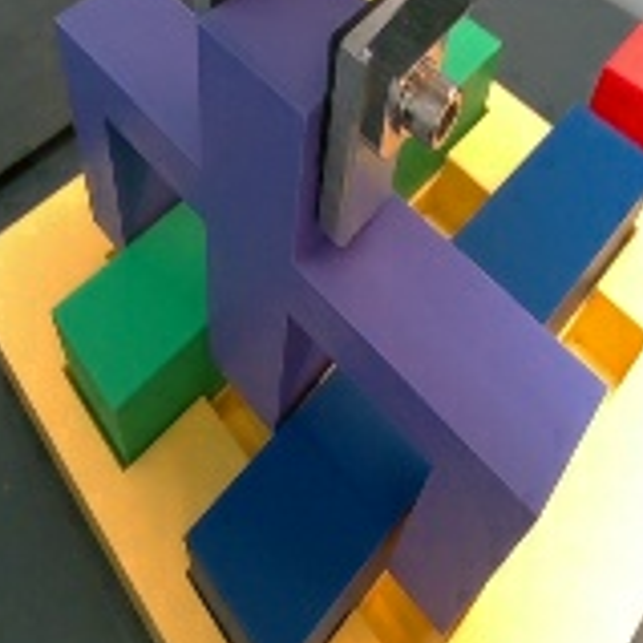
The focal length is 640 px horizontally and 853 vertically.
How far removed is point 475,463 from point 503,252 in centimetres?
10.4

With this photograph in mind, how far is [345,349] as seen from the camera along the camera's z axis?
0.146m

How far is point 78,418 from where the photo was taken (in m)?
0.213

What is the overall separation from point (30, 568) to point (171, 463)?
0.264 feet

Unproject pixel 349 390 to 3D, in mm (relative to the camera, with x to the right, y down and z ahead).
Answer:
(8, 15, 194)

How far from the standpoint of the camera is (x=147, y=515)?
20.1cm

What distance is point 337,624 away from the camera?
18.8cm

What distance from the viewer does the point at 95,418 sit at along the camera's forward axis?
22.4 centimetres

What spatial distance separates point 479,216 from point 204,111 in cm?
12.2

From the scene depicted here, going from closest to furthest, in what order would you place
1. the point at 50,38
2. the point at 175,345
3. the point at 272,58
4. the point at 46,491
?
1. the point at 272,58
2. the point at 175,345
3. the point at 46,491
4. the point at 50,38

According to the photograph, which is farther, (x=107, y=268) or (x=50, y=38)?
(x=50, y=38)

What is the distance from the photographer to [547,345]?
0.472ft

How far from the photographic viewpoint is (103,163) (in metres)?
0.197

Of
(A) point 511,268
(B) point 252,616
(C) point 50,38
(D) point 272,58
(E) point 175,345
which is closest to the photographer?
(D) point 272,58

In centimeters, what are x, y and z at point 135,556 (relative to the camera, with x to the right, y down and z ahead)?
(-5.8, 5.5, 19.5)

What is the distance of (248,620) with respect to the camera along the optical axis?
0.530 feet

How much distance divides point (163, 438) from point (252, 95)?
11.7cm

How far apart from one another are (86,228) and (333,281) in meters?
0.146

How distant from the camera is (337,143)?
0.398 ft

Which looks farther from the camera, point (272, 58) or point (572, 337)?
point (572, 337)

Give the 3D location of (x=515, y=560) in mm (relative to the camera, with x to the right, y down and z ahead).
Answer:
(59, 55, 205)

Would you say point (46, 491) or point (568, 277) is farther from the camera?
point (46, 491)

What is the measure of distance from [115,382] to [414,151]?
0.447ft
